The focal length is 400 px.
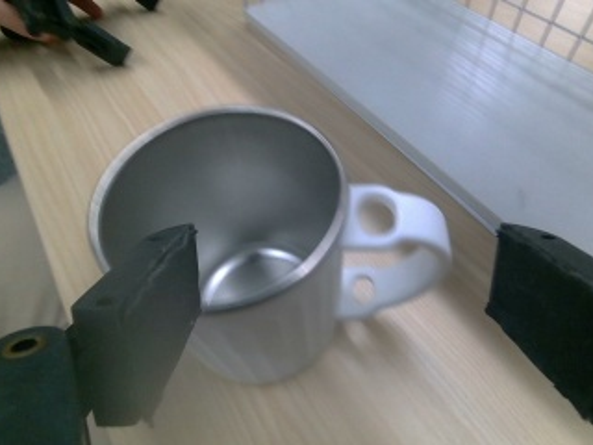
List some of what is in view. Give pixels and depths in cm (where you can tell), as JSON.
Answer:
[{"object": "mug", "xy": [223, 195], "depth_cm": 19.3}, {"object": "handle", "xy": [399, 243]}]

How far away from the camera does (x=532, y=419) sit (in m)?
0.176

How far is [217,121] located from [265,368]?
0.105 m

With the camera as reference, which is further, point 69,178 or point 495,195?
point 69,178

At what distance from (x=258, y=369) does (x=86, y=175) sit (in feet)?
0.657

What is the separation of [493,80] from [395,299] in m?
0.197

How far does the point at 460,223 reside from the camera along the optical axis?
0.238 metres

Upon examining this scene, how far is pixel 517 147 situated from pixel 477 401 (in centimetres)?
15.8

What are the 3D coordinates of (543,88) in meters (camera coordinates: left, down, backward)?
(-0.177, -0.096, -0.280)

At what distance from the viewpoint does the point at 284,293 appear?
0.415ft

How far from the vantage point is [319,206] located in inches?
7.06

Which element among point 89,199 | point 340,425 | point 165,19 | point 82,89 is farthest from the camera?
point 165,19

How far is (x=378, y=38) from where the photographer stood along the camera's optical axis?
331 millimetres

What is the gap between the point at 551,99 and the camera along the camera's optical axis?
0.273 metres

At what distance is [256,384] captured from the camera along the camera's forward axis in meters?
0.193

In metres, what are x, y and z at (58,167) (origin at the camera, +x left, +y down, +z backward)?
(0.172, -0.040, -0.295)

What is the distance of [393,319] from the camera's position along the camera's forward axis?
0.208 m

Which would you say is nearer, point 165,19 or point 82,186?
point 82,186
